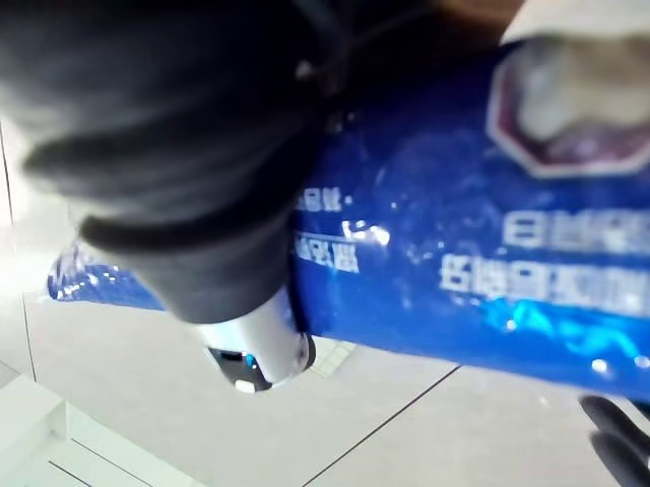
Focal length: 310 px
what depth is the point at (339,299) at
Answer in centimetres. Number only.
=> 8.7
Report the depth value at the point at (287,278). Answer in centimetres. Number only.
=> 9.4
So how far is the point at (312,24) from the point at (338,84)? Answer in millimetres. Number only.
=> 13
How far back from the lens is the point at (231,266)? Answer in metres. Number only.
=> 0.079
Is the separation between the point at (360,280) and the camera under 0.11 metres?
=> Yes
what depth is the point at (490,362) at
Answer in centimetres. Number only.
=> 6.6
